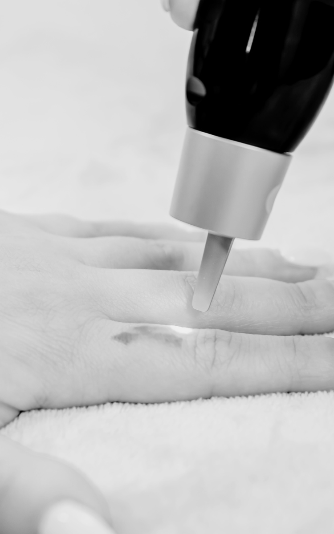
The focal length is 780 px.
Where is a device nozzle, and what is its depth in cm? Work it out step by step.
Position in the image: (211, 269)
Edge pixels: (198, 310), (221, 235)
Size in the image = √((221 − 198)² + (310 − 235)²) = 78 px
Actual size ≈ 2.2 cm
Depth = focal length × actual size ÷ size in the image = 780 × 2.2 ÷ 78 = 22.0 cm
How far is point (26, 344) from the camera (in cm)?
24.4
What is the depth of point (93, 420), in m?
0.231
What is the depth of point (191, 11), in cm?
20.5
